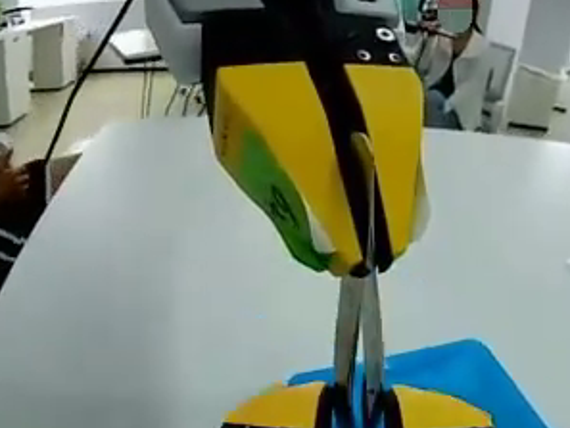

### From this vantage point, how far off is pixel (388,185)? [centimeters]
8.3

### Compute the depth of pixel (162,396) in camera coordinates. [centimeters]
23.1

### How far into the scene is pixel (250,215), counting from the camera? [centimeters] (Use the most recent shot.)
42.4

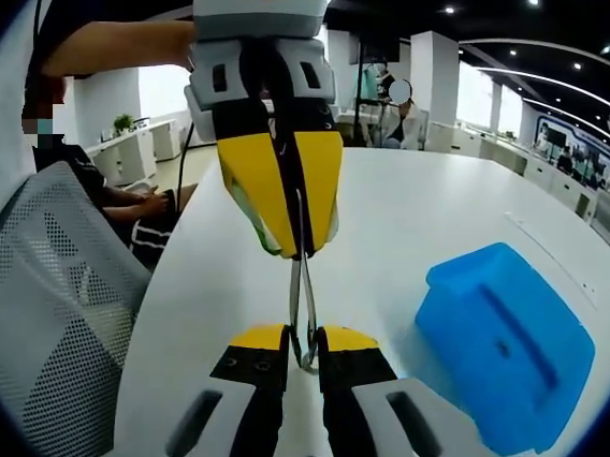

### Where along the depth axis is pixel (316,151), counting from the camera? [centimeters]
8.5

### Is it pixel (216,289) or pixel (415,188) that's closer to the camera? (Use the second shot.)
pixel (216,289)

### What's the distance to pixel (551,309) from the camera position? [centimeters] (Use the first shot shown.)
31.0

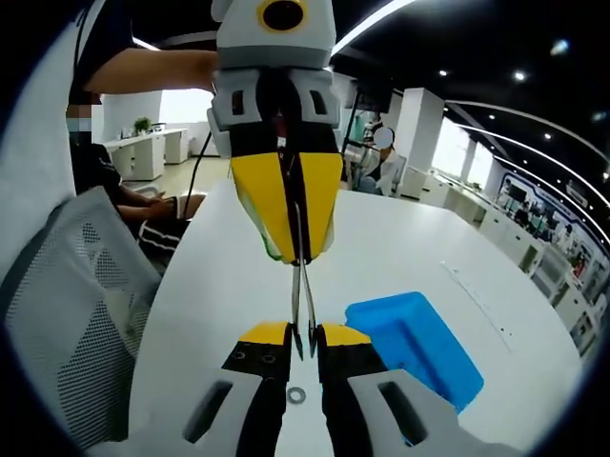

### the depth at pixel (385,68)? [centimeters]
287.4

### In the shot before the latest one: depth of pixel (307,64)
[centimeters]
10.0

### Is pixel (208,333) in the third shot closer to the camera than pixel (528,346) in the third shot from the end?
Yes.

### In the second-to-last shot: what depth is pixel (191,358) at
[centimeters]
13.0

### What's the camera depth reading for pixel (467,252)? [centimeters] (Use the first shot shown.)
39.0

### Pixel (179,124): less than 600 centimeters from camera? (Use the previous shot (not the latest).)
Yes.

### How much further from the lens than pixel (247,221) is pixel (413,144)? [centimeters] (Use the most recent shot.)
302.5

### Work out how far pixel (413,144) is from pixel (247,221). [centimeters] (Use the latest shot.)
421.5

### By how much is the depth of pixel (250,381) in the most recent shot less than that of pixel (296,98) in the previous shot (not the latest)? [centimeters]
4.1

